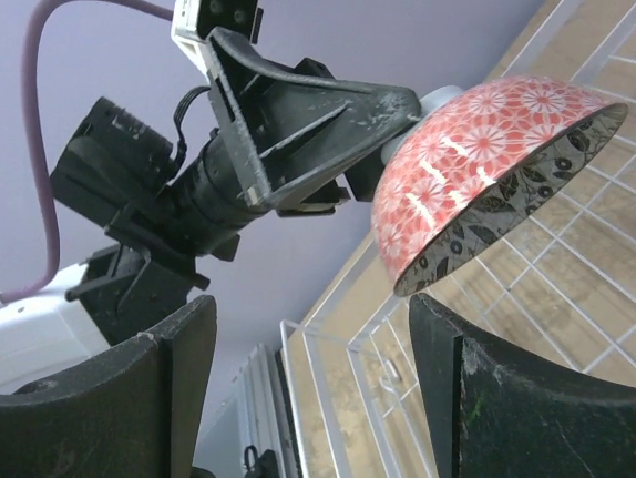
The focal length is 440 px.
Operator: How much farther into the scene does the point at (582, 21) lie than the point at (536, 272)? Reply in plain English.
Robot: 0.085m farther.
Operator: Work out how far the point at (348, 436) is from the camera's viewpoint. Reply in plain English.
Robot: About 0.471m.
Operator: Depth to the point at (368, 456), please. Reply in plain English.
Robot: Roughly 0.434m.
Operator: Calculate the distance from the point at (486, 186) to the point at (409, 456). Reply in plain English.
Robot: Estimated: 0.335m.
